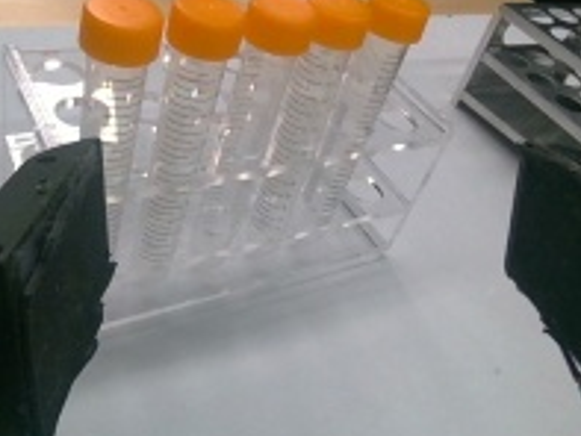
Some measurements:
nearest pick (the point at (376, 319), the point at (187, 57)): point at (187, 57)
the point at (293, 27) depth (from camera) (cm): 17.8
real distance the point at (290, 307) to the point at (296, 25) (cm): 12.4
